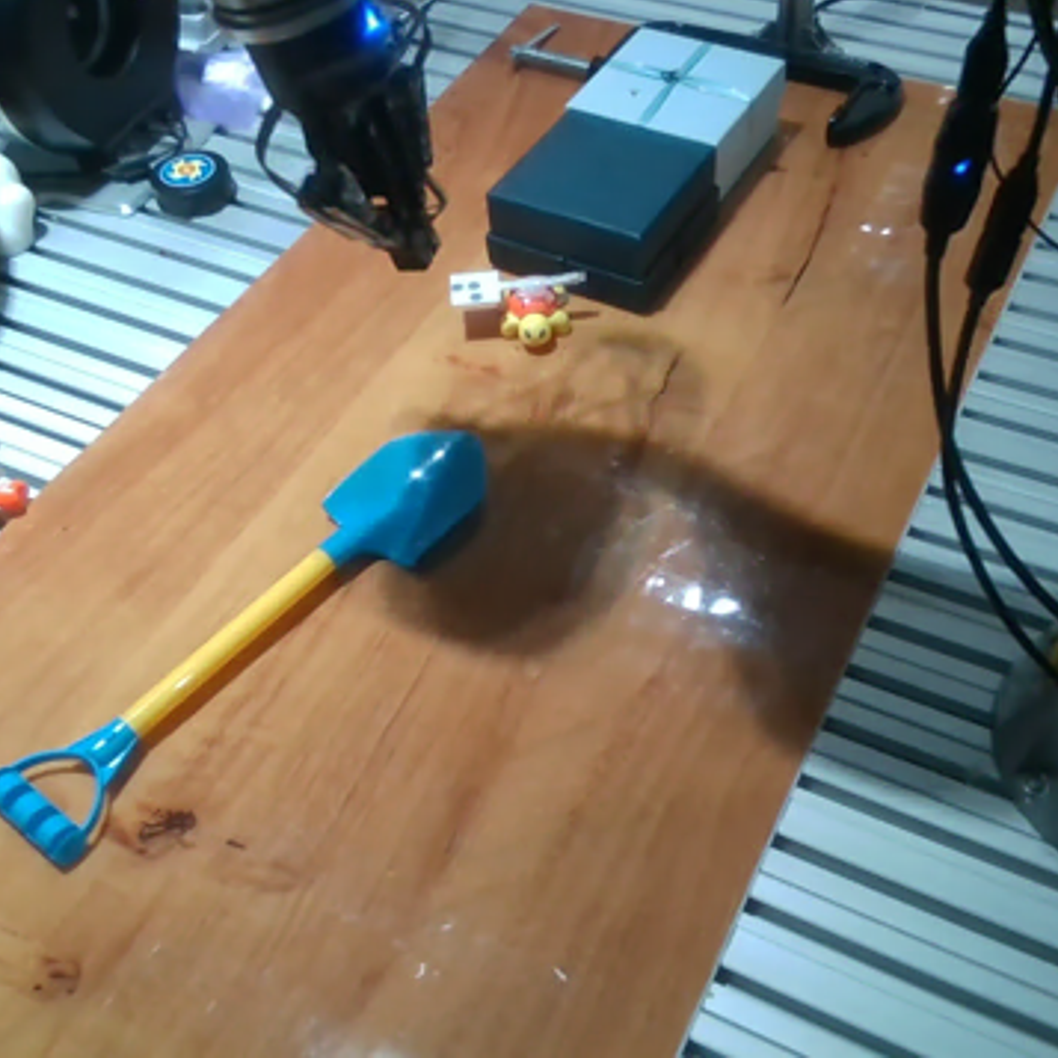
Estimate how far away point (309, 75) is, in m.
0.717
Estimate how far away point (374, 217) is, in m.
0.780
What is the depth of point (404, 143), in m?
0.795
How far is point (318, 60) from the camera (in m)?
0.711
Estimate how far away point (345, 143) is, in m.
0.751
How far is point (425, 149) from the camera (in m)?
0.824
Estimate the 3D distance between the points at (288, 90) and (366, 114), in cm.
5.2
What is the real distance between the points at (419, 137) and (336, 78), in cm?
10.3
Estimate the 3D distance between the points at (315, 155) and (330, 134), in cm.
1.7
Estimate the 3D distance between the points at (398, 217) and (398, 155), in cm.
3.6
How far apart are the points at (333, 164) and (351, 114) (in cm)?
3.0
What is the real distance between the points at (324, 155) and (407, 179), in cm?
7.1
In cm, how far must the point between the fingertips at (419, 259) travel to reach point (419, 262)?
1.6
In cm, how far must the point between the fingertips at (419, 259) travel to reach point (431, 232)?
1.9
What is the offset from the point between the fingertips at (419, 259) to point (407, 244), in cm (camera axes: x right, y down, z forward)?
-0.4, -0.4, -2.5
